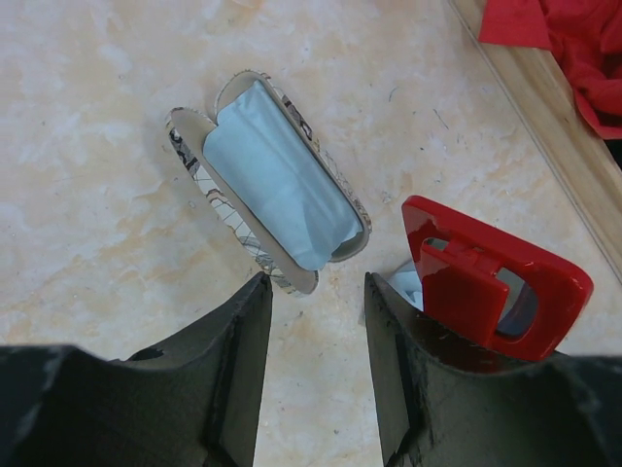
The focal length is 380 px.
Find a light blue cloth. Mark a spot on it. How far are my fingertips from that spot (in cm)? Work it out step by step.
Where the fingertips would meet: at (318, 283), depth ≈ 14.9 cm
Light blue cloth: at (254, 150), depth ≈ 29.6 cm
Ahead = object depth − fingertip depth = 29.6 − 14.9 = 14.7 cm
Right of the fingertips ≈ -4.9 cm
Down from the fingertips ≈ -8.4 cm
Distance = √(ahead² + right² + down²) = √(14.7² + (-4.9)² + (-8.4)²) = 17.6 cm
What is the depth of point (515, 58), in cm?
36.3
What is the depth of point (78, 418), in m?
0.04
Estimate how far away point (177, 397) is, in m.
0.05
